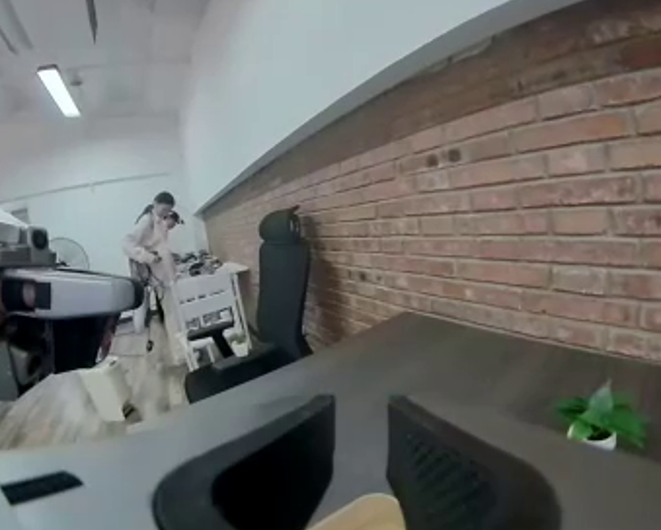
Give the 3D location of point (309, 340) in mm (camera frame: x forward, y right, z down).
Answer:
(1729, -131, 448)

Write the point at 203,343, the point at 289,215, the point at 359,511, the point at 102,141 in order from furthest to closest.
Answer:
the point at 102,141
the point at 203,343
the point at 289,215
the point at 359,511

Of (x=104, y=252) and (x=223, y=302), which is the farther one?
(x=104, y=252)

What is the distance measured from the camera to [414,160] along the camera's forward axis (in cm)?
77.2

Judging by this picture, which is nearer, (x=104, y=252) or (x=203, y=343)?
(x=203, y=343)

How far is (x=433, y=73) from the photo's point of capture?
0.64 meters

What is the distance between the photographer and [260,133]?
52.81 inches

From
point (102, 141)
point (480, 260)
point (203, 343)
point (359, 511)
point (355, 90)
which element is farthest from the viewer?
point (102, 141)

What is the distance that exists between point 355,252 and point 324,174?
360mm

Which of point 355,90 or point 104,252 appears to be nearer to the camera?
point 355,90

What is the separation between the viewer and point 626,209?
36.1 cm

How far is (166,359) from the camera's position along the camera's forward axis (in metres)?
2.65

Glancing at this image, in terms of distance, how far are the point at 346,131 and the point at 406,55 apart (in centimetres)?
47.5

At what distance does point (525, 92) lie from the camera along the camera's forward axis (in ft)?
1.53

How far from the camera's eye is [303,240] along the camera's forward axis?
4.066ft

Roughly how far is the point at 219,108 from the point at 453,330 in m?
2.14

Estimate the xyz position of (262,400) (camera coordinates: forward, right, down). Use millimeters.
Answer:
(572, -143, 277)

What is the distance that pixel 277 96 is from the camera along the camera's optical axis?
1110 mm

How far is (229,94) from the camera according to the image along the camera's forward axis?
169.5cm

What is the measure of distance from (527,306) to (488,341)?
0.401 feet

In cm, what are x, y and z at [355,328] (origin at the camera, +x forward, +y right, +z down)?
(123.7, 10.6, 27.2)

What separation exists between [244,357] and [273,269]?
50.7cm

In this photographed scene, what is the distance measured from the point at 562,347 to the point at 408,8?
2.667 feet
